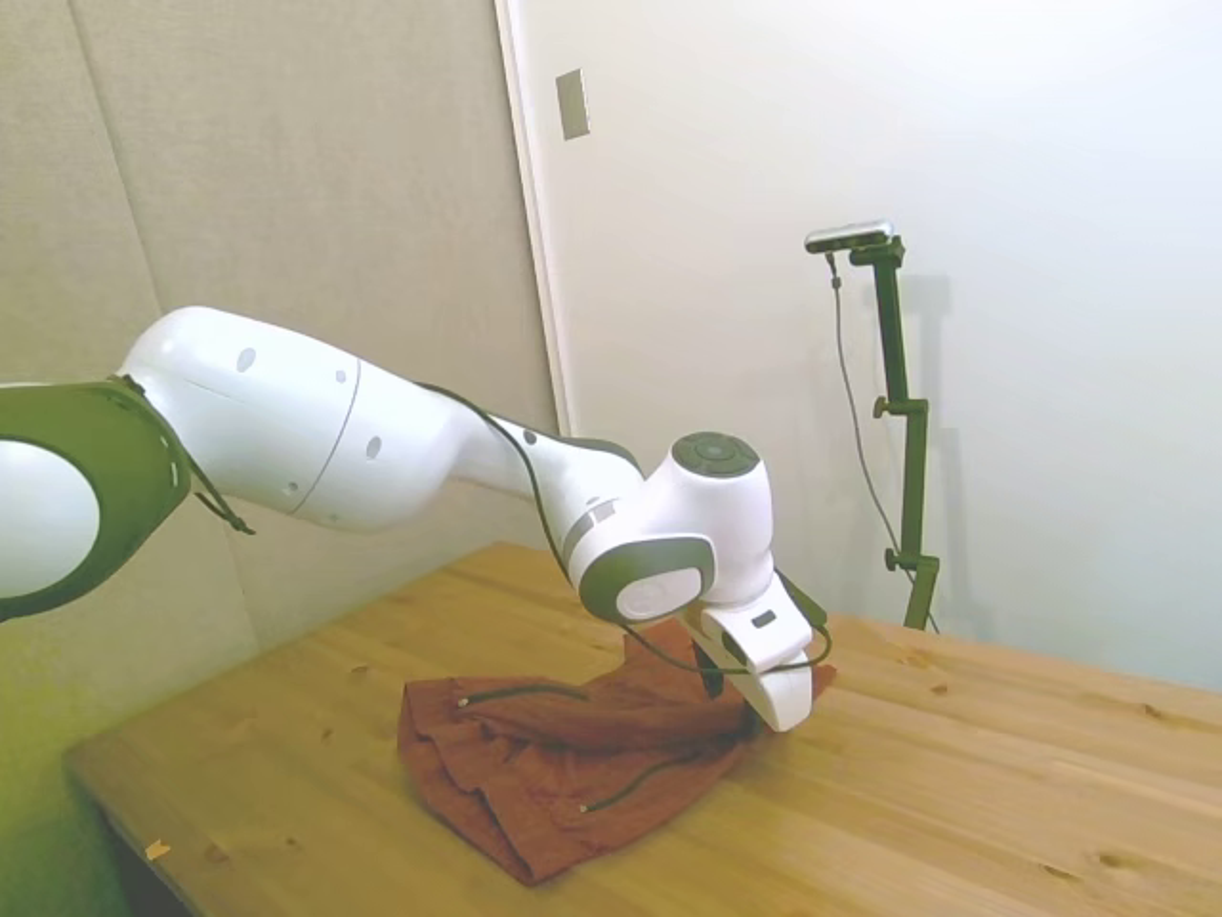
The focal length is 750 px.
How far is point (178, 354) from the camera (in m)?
0.393
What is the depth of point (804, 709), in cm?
64.5
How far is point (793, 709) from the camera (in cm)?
63.7
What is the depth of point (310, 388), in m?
0.423
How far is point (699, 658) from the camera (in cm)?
78.4
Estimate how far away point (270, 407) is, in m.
0.410
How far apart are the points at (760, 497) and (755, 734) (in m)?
0.285
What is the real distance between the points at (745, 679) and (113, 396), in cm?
52.9
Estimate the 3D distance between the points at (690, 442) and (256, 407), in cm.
31.6
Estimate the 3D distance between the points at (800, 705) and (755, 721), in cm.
8.6
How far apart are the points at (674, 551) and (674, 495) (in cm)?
4.2
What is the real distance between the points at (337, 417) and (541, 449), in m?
0.223
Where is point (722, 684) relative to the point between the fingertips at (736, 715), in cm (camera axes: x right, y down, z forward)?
-1.1, -2.5, 2.2
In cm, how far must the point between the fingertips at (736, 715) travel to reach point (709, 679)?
4.6
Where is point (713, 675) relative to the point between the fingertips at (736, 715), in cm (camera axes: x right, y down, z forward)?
-2.3, -4.1, 0.5
